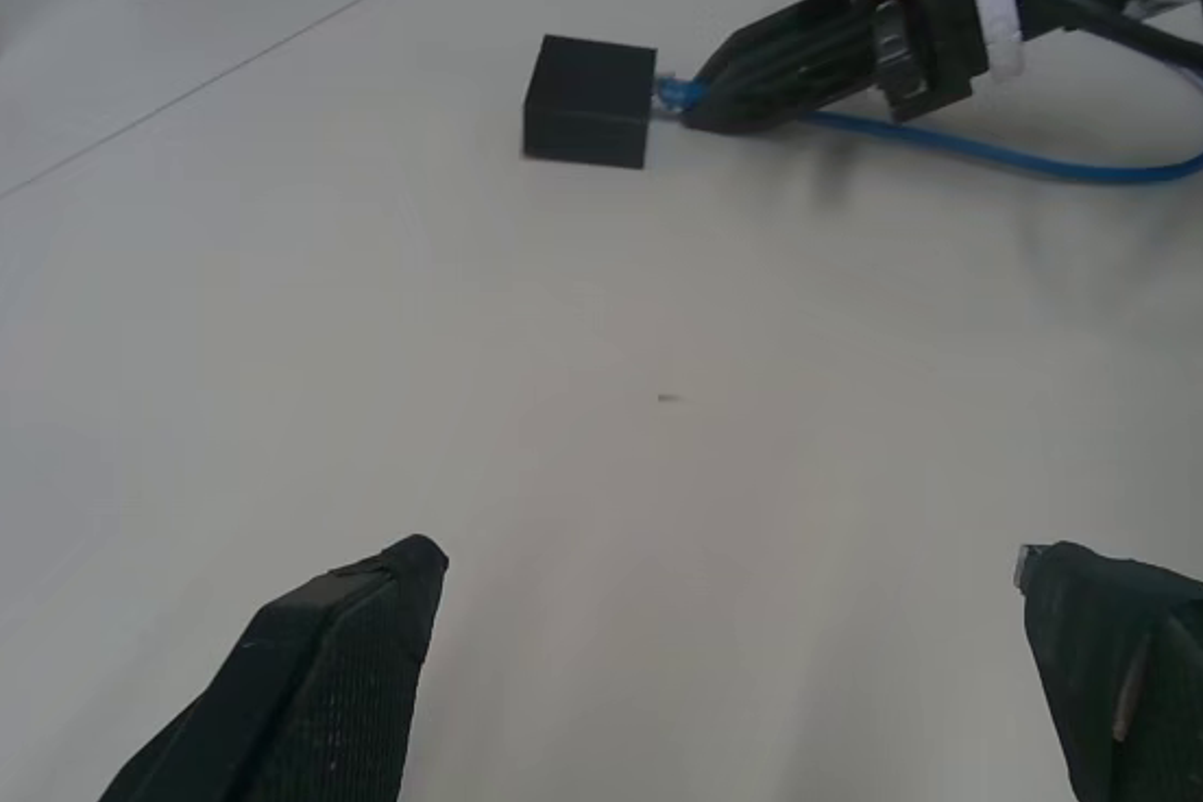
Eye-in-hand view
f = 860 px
the box depth estimate: 28.9 centimetres
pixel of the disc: Not in the image
